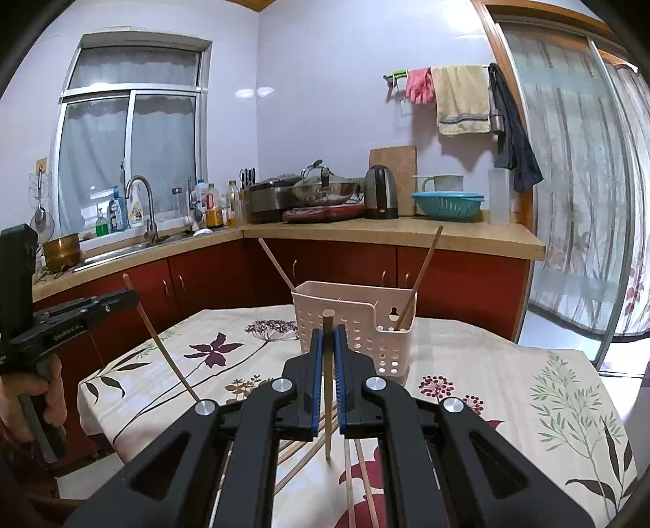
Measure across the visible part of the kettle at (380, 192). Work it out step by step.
True size ≈ 13.5 cm
Endpoints: (364, 192), (397, 192)
Size in pixels = 397 − 364 = 33 px
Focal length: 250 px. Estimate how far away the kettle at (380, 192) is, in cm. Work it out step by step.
Depth = focal length × true size ÷ size in pixels = 250 × 13.5 ÷ 33 = 102.3 cm
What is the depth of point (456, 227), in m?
0.685
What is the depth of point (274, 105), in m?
1.491
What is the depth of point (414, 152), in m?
1.039
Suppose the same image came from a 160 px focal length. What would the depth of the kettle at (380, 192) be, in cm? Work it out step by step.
Depth = focal length × true size ÷ size in pixels = 160 × 13.5 ÷ 33 = 65.5 cm
